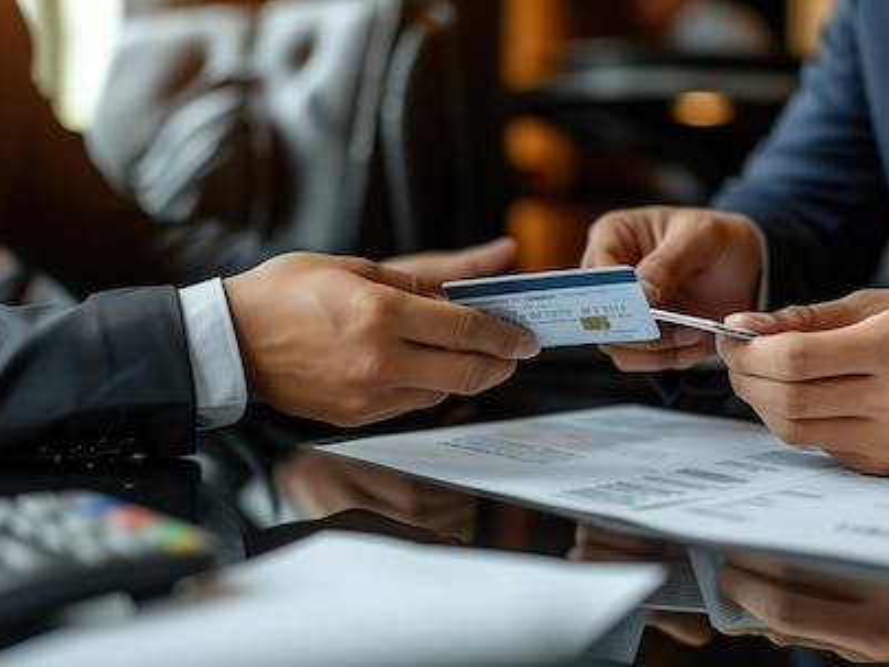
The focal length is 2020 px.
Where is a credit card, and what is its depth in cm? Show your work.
Pixel: (564, 304)
Endpoints: (443, 289), (650, 313)
Apparent span = √((650 - 443)² + (313 - 289)²) = 208 px
Actual span ≈ 8.0 cm
Distance = focal length · actual span / apparent span = 2020 · 8.0 / 208 = 77.7 cm
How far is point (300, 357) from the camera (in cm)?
78.1
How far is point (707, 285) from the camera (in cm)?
100.0
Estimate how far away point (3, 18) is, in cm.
110.4
